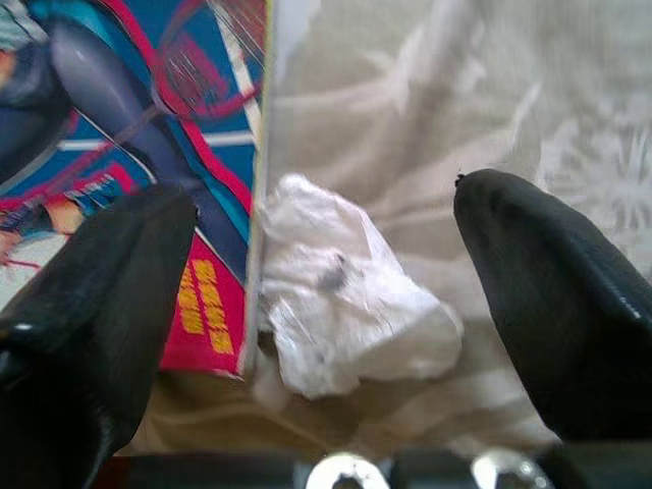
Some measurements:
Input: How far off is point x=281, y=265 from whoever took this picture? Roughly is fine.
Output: 126 mm
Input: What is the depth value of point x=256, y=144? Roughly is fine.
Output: 129 mm
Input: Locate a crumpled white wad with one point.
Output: x=346, y=301
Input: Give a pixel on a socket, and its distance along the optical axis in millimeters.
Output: not visible
